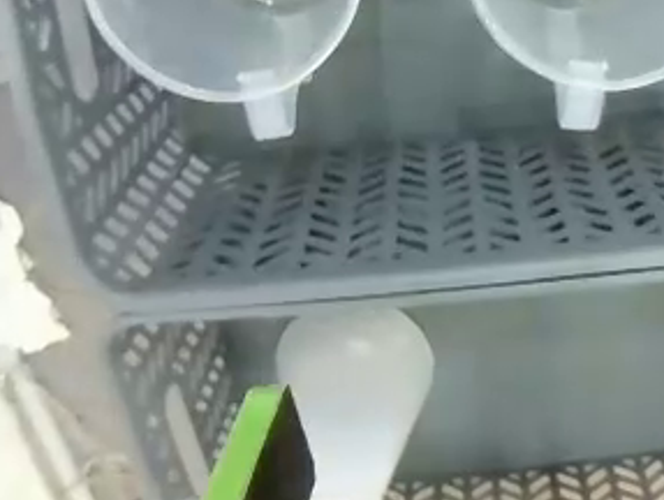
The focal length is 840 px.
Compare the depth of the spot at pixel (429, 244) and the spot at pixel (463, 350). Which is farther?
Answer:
spot at pixel (463, 350)
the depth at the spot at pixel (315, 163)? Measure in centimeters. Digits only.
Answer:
38.9
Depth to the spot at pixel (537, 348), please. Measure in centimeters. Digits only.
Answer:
45.1
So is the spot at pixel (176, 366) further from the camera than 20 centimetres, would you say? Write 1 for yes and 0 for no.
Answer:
1
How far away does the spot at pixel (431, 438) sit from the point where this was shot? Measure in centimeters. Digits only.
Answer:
48.9
